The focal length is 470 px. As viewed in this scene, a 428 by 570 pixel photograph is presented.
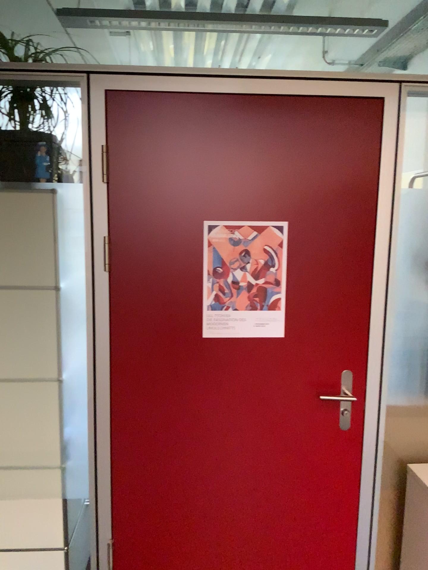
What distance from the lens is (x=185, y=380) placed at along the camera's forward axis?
5.64ft

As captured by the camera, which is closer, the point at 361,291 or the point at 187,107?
the point at 187,107

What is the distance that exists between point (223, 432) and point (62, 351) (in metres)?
0.67

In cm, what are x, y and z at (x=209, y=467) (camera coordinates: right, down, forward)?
(-1, 71, 177)

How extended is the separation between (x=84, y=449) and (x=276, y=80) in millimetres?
1521

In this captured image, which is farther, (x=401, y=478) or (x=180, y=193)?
(x=401, y=478)

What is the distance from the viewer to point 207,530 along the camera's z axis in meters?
1.80

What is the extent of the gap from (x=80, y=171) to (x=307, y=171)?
785 millimetres

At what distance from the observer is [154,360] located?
170 cm

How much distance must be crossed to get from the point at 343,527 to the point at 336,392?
550 millimetres

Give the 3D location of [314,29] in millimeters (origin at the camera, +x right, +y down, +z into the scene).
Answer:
(550, -1359, 2576)

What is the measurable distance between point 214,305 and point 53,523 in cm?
110

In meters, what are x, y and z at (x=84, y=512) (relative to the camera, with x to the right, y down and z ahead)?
(-0.51, 0.92, 1.87)

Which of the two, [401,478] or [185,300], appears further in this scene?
[401,478]

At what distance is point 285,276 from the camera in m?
1.70

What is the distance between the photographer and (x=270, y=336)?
172cm

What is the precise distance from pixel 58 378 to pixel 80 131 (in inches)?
35.7

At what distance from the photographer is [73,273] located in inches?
66.9

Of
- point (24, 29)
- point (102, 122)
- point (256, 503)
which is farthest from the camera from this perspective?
point (24, 29)

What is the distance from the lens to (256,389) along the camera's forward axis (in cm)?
174

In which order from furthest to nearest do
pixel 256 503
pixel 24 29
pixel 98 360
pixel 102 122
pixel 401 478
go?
pixel 24 29, pixel 401 478, pixel 256 503, pixel 98 360, pixel 102 122

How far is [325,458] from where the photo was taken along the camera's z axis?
5.91ft

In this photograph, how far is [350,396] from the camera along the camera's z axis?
178cm
